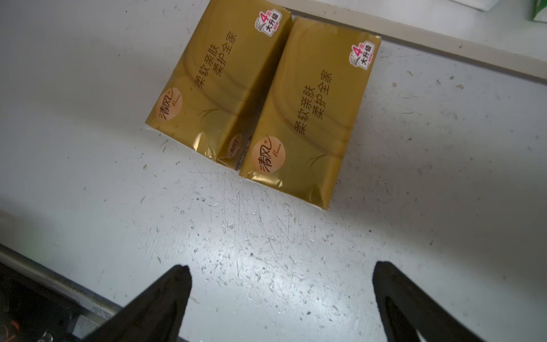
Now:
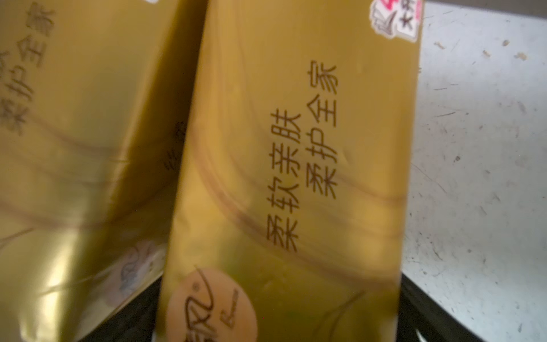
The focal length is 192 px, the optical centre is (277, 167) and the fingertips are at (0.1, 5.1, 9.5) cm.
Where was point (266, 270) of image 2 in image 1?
[292, 139]
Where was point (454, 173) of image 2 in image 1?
[406, 147]
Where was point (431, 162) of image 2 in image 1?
[393, 138]
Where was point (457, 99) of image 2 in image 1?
[415, 105]
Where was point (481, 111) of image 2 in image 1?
[429, 114]
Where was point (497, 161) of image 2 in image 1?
[435, 145]
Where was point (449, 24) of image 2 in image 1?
[418, 61]
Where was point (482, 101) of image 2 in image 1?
[431, 109]
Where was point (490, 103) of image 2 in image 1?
[435, 111]
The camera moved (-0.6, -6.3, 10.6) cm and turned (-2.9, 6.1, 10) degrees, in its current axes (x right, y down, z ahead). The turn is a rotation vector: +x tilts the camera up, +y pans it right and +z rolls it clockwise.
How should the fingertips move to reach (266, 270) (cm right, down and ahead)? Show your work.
Same point in image 1: (292, 139)
Lens distortion: small
Without the rotation = (292, 139) rotated by (2.9, -6.1, -10) degrees = (266, 129)
Disparity in y = 129 − 270 = -141 px
Pixels from centre = 129 − 167 = -38 px
Depth = (focal length × move down − pixels from centre × move ahead) ÷ disparity = (192 × (-6.3) − (-38) × 10.6) ÷ (-141) = (-1209.6 − (-402.8)) ÷ (-141) = -806.8 ÷ (-141) = 5.7 cm
Right of the camera ≈ -0.3 cm
Down from the camera ≈ 2.9 cm
Offset = (right, down, depth) − fingertips = (-0.3, 2.9, 5.7) − (0.1, 5.1, 9.5) = (-0.4, -2.2, -3.8) cm
Would closing now pinch that exact spot? no
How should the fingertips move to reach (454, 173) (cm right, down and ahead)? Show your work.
Same point in image 1: (406, 147)
Lens distortion: small
Without the rotation = (406, 147) rotated by (2.9, -6.1, -10) degrees = (373, 119)
Disparity in x = 373 − 454 = -81 px
Pixels from centre = 373 − 277 = 96 px
Depth = (focal length × move right − pixels from centre × move ahead) ÷ disparity = (192 × (-0.6) − 96 × 10.6) ÷ (-81) = (-115.2 − 1017.6) ÷ (-81) = -1132.8 ÷ (-81) = 14.0 cm
Right of the camera = (x − centre x) × depth ÷ focal length = (454 − 277) × 14.0 ÷ 192 = 12.9 cm
Down from the camera = (y − centre y) × depth ÷ focal length = (173 − 167) × 14.0 ÷ 192 = 0.4 cm
Offset = (right, down, depth) − fingertips = (12.9, 0.4, 14.0) − (0.1, 5.1, 9.5) = (12.8, -4.7, 4.5) cm
Would closing now pinch that exact spot? no
